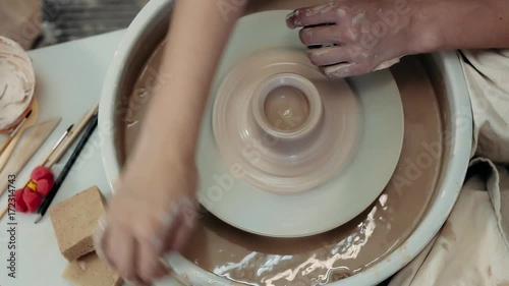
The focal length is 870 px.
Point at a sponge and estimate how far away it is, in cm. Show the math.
Location: (77, 222)
Edge pixels: (65, 258), (93, 186)
Apparent span = sqrt((93 - 65)**2 + (258 - 186)**2) = 77 px
Physical span ~ 10.5 cm
Depth = focal length * physical span / apparent span = 870 * 10.5 / 77 = 118.6 cm
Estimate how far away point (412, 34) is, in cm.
113.7
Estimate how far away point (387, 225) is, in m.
1.189
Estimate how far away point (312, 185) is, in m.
1.181
